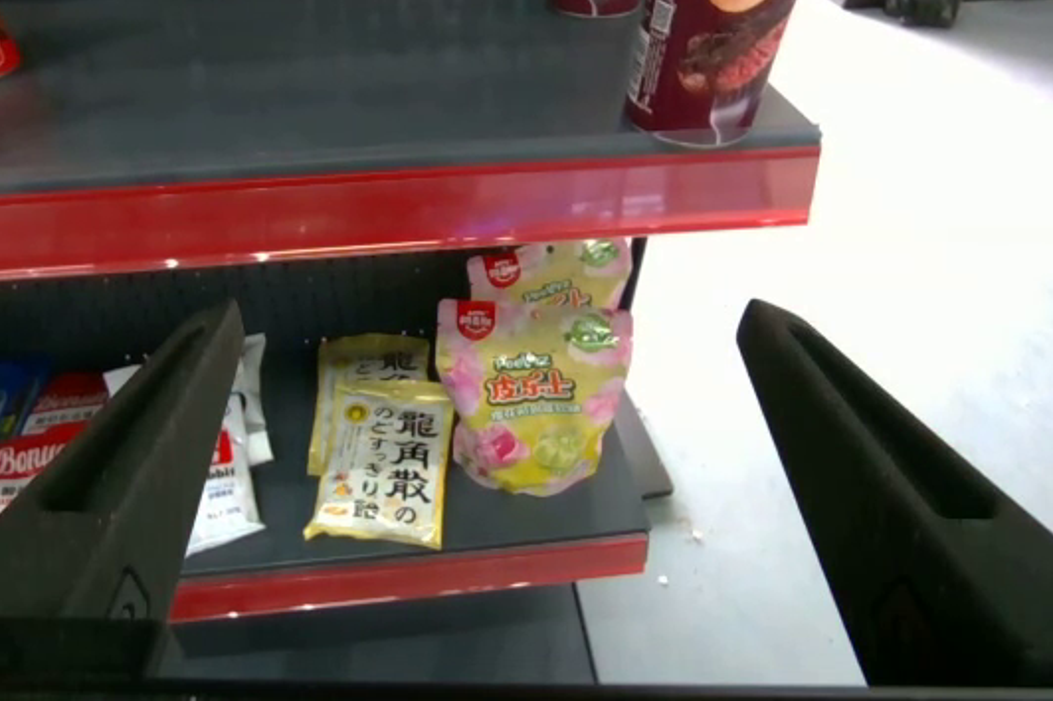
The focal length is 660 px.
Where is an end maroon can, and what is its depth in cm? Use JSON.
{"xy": [709, 30], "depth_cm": 29.0}
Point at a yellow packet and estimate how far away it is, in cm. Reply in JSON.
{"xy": [381, 496], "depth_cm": 65.6}
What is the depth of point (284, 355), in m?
0.811
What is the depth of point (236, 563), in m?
0.625
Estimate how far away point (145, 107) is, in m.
0.369
